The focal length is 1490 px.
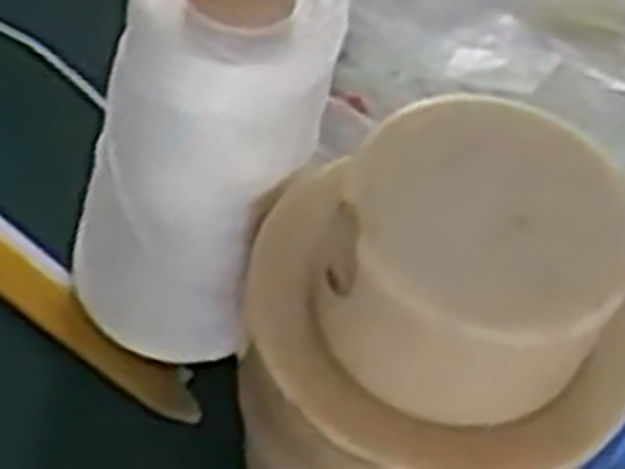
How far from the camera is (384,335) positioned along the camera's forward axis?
15.89 inches

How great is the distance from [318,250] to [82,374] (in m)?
0.141

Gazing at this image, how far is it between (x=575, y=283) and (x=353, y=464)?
0.078m

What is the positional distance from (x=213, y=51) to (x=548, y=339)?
4.72 inches

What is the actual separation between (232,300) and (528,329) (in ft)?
0.472

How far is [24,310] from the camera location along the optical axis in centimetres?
53.6

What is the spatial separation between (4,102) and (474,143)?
9.38 inches

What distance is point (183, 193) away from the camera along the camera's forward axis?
1.502 feet

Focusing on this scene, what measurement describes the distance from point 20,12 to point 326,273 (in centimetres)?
25.2

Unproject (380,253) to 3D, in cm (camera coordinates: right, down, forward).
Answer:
(1.7, 0.5, 39.6)

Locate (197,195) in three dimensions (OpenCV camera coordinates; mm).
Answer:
(-35, -12, 455)

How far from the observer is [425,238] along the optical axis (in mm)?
400

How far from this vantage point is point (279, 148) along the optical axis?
44.8 cm

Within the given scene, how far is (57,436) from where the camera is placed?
515mm

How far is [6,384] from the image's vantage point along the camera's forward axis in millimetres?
519

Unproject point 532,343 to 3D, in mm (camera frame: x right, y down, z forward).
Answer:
(55, 28, 392)

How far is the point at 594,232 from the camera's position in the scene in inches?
16.03

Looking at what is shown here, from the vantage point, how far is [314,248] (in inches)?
16.77
